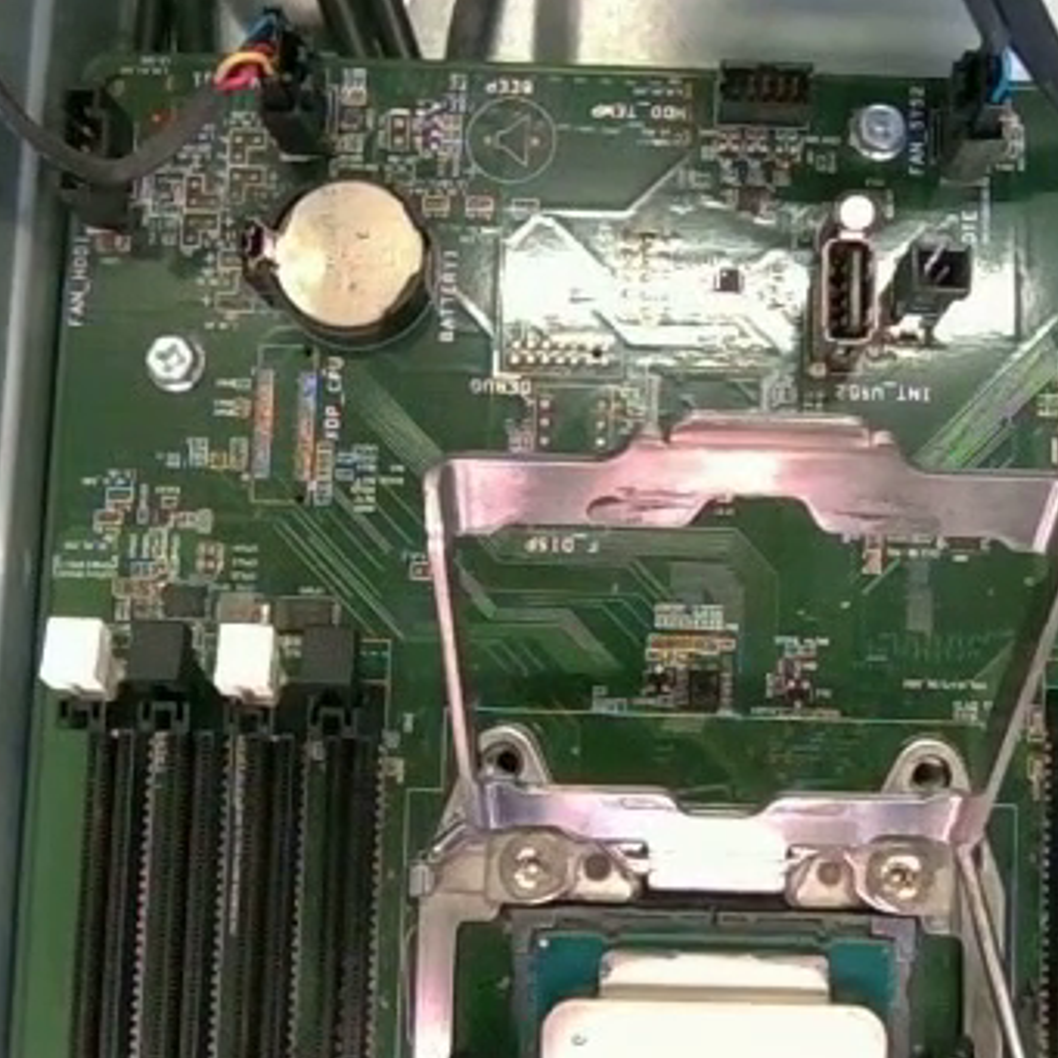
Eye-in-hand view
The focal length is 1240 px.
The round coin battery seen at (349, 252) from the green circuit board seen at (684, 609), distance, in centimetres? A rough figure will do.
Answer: 6
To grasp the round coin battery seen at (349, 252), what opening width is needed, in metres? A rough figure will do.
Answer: 0.02
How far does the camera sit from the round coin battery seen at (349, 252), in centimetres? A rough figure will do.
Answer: 16
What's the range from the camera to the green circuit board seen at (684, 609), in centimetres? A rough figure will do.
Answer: 16
